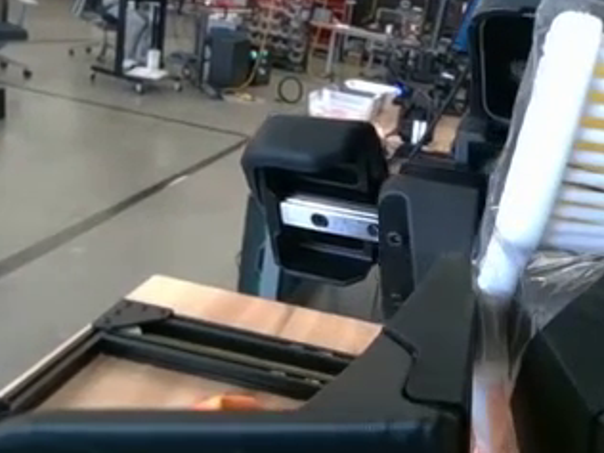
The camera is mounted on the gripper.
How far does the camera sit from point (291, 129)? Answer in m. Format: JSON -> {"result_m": 0.207}
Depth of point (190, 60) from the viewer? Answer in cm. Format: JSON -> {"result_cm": 587.7}
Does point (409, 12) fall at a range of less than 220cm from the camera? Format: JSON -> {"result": false}
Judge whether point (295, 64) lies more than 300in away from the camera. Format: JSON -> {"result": false}
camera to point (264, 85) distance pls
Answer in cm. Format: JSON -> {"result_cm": 578.2}
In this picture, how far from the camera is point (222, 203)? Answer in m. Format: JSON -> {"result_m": 3.636}
